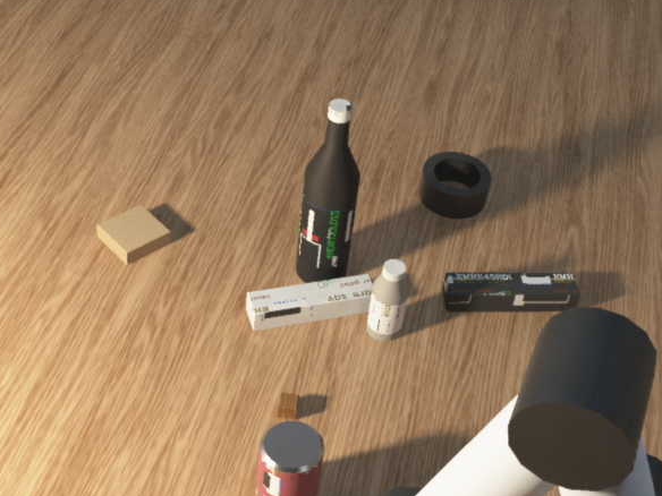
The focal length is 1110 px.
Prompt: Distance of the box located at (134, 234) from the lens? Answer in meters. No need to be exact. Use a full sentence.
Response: The distance from the camera to the box located at (134, 234) is 1.6 m.

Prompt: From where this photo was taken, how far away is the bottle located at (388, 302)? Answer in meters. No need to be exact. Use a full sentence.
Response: The bottle located at (388, 302) has a depth from the camera of 1.5 m.

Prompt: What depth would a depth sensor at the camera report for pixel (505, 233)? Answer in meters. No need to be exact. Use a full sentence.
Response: The camera sees pixel (505, 233) at a depth of 1.7 m.

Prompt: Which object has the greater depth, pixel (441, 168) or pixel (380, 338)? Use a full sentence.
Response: From the camera's viewpoint, the farther of pixel (441, 168) and pixel (380, 338) is pixel (441, 168).

